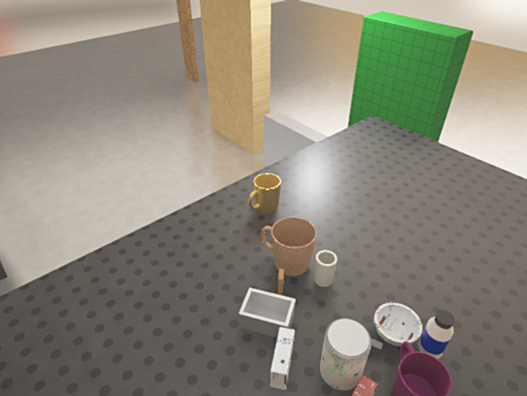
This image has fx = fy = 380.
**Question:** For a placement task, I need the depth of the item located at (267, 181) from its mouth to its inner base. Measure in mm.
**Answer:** 79

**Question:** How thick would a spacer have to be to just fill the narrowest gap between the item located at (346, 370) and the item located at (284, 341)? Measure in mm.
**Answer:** 53

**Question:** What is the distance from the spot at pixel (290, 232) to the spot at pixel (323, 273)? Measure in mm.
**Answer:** 133

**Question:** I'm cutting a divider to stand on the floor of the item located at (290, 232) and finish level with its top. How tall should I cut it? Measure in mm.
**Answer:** 96

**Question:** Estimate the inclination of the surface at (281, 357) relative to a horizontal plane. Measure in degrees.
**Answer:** 0

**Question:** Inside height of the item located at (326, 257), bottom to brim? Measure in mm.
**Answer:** 67

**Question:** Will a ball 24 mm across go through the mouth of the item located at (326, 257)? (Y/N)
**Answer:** Y

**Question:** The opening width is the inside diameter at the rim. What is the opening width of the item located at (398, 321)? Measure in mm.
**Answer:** 79

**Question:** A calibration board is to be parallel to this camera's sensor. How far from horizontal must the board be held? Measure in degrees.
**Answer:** 52

